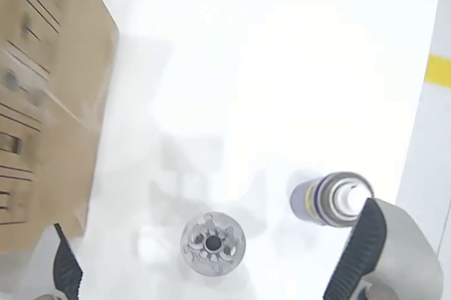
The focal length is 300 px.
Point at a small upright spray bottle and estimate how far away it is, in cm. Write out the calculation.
Position in the image: (326, 200)
Edges: (329, 226), (333, 173)
Span in pixels = √((333 - 329)² + (226 - 173)²) = 53 px
Actual span ≈ 4.4 cm
Distance = focal length · actual span / span in pixels = 300 · 4.4 / 53 = 24.9 cm
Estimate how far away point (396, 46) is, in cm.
31.8
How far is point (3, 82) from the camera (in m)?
0.18
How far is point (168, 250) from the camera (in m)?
0.33
